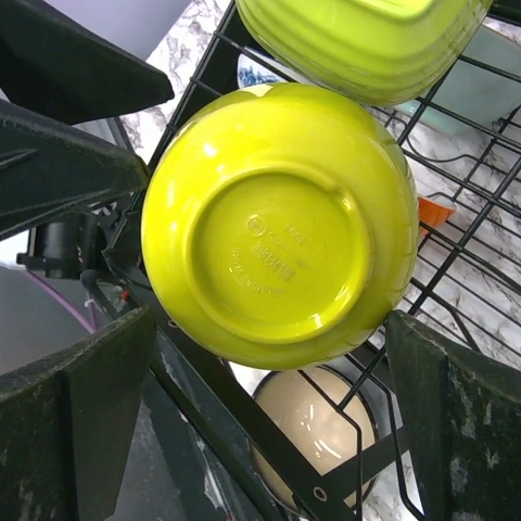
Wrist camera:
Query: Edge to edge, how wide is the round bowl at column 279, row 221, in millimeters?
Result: 88 mm
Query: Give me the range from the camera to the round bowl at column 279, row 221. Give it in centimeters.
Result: 12.4 cm
